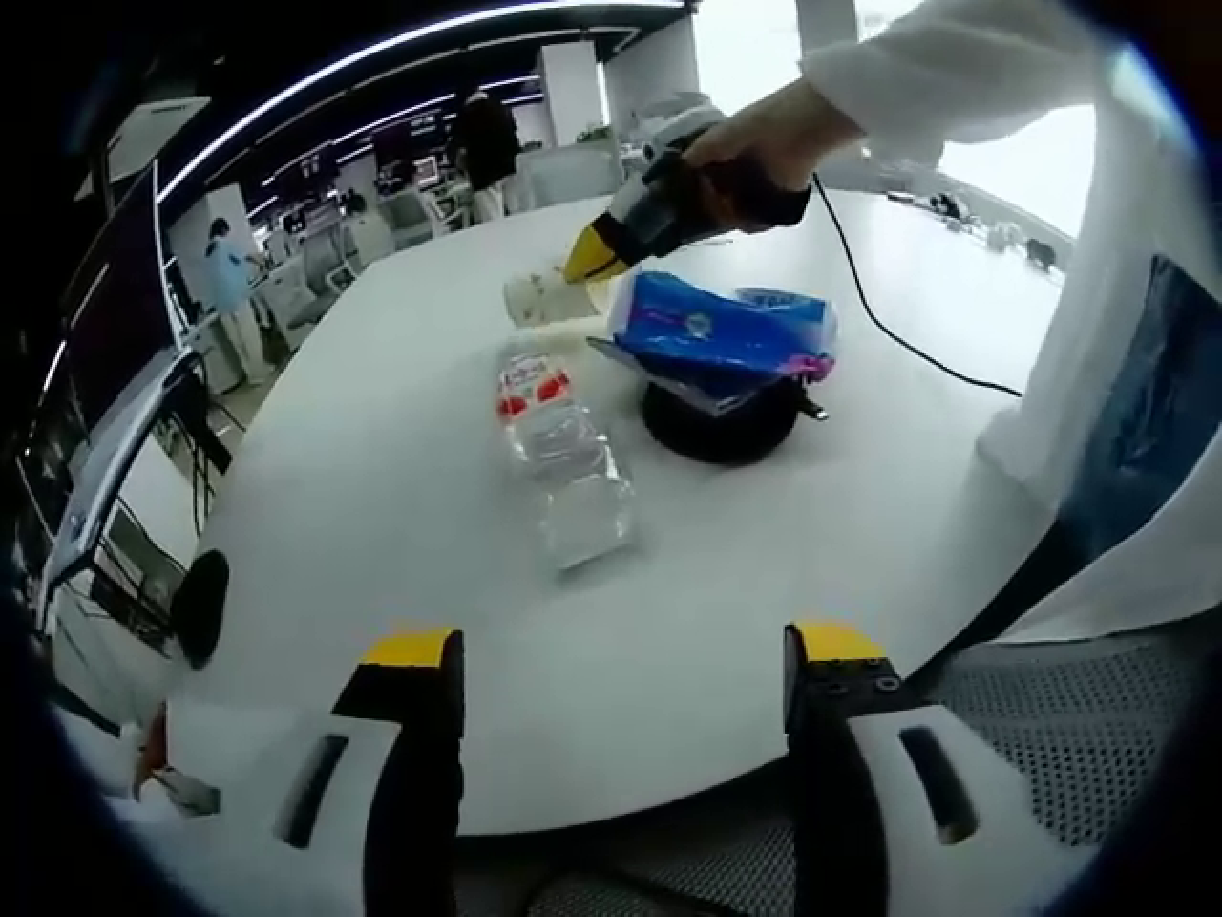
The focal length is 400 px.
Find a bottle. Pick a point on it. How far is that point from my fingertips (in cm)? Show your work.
Where the fingertips would meet: at (616, 610), depth ≈ 12.4 cm
Bottle: at (562, 453), depth ≈ 19.6 cm
Ahead = object depth - fingertip depth = 19.6 - 12.4 = 7.2 cm
Right of the fingertips ≈ -2.8 cm
Down from the fingertips ≈ -5.1 cm
Distance = √(ahead² + right² + down²) = √(7.2² + (-2.8)² + (-5.1)²) = 9.3 cm
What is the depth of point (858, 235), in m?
0.592
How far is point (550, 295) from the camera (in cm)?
32.8
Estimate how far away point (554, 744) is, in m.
0.137
